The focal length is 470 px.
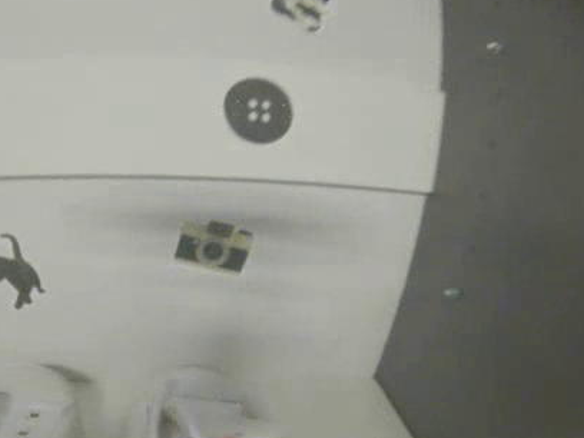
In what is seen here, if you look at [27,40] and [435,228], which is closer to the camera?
[27,40]

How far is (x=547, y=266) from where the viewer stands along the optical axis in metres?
0.20

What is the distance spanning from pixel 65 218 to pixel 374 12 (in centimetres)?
22.3

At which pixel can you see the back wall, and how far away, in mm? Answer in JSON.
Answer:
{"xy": [132, 276], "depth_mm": 251}

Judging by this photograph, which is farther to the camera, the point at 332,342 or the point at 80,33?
the point at 332,342

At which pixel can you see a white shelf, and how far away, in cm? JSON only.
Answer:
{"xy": [103, 120], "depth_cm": 22.2}

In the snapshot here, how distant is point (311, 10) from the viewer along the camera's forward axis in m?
0.24

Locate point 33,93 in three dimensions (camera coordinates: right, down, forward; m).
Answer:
(-0.124, -0.079, 0.207)

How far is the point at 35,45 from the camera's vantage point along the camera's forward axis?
0.20 m

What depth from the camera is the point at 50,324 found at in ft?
0.81

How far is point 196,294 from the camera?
0.27 metres

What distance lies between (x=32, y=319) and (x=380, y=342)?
0.772 ft

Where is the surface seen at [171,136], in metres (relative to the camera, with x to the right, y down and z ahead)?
(-0.060, -0.050, 0.234)

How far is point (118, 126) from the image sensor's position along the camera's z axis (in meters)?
0.23

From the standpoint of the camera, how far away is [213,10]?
0.22 meters

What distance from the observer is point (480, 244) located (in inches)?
9.71

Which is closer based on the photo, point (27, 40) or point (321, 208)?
point (27, 40)

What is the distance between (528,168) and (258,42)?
15.3 centimetres

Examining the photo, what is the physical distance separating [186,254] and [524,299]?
0.18 meters
